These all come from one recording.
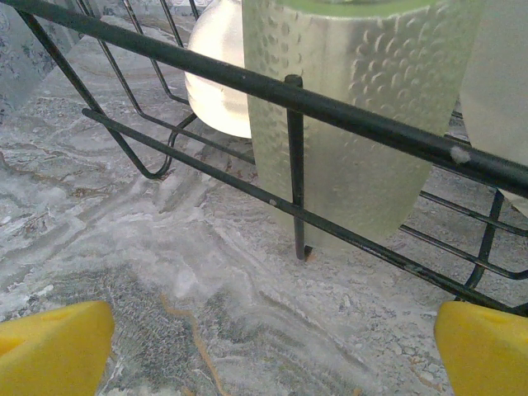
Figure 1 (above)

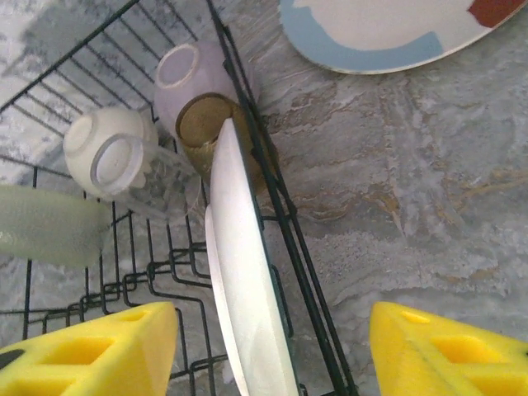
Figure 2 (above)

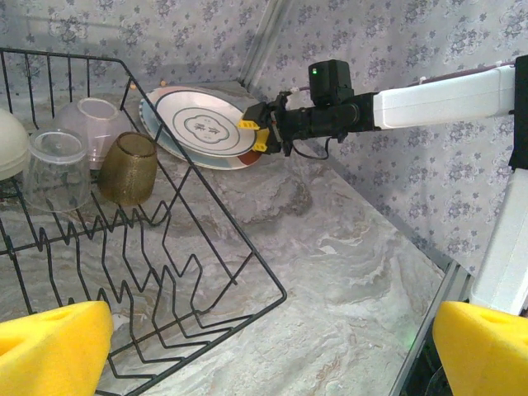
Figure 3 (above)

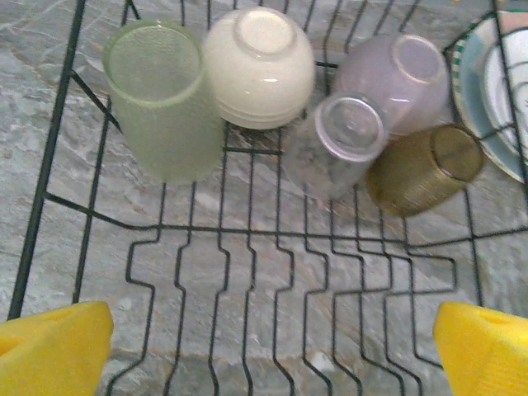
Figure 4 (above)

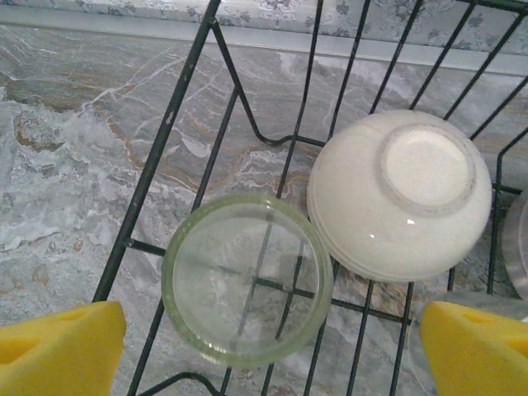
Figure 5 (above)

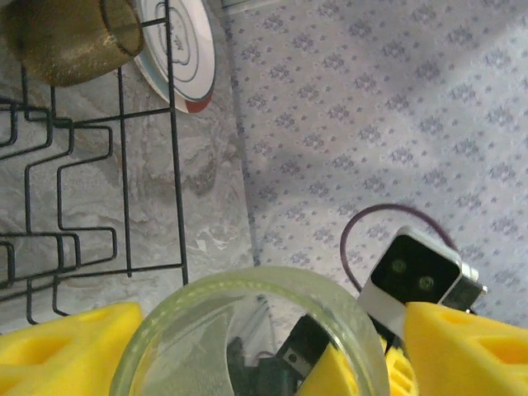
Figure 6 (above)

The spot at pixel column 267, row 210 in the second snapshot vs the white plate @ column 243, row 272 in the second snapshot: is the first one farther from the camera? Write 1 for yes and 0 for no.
1

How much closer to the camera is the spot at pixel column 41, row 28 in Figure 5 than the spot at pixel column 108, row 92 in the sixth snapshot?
62 millimetres

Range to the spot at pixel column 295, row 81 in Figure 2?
352 millimetres

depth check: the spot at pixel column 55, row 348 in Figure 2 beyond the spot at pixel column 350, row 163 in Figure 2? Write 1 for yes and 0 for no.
0

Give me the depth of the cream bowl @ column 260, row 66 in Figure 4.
261 millimetres

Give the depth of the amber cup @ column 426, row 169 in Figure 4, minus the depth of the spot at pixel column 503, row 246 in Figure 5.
35 millimetres

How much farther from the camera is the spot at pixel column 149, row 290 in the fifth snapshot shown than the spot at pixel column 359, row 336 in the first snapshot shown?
93 millimetres

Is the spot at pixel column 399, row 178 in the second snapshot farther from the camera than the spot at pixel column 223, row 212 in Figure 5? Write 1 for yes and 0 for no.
1

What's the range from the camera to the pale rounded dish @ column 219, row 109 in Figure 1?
190 millimetres

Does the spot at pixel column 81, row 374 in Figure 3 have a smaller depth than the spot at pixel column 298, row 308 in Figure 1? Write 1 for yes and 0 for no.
1

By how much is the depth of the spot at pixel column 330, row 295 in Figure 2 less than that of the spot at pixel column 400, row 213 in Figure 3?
538 millimetres

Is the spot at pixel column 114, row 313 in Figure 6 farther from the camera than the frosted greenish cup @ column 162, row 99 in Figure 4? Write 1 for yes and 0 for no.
0

